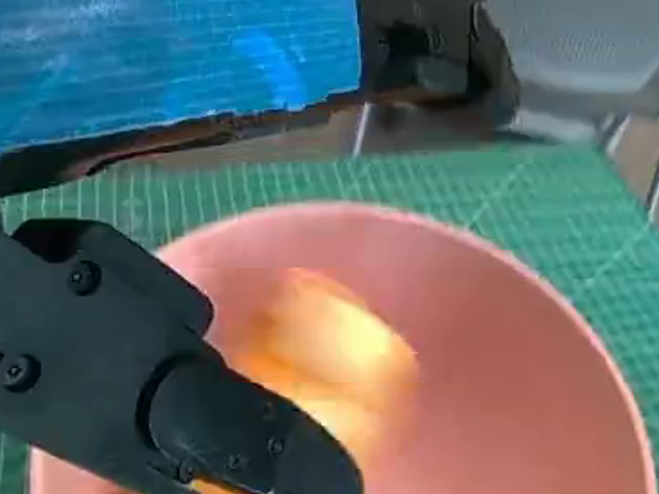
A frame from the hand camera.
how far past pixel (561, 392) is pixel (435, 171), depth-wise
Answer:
Estimated 191 mm.
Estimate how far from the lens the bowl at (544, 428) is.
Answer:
The camera is 278 mm from the bowl at (544, 428).
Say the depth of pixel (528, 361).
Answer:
Pixel (528, 361) sits about 285 mm away.
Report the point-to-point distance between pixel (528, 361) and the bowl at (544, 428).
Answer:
Looks like 26 mm.
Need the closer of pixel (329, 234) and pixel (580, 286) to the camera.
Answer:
Pretty sure it's pixel (329, 234).
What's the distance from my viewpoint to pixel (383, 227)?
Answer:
Estimated at 299 mm.
